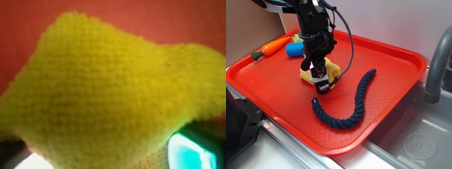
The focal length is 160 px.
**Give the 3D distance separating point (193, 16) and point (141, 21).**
Straight line: 28 mm.

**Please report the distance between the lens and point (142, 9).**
Maybe 76 mm.

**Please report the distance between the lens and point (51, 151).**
60 mm from the camera.

